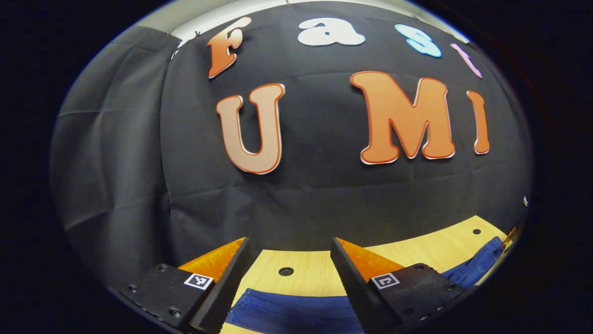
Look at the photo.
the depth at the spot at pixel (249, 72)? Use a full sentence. Seen from the camera, the spot at pixel (249, 72) lies at a depth of 17.8 in.
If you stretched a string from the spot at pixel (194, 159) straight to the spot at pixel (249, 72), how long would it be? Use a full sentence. The straight-line distance between the spot at pixel (194, 159) and the spot at pixel (249, 72) is 15.4 in.
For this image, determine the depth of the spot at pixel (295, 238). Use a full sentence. Looking through the camera, the spot at pixel (295, 238) is about 21.7 in away.
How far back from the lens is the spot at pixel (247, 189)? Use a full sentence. Along the camera's viewing axis, the spot at pixel (247, 189) is 20.5 in out.
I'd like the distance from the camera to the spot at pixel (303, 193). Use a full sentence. The depth at the spot at pixel (303, 193) is 19.7 in.
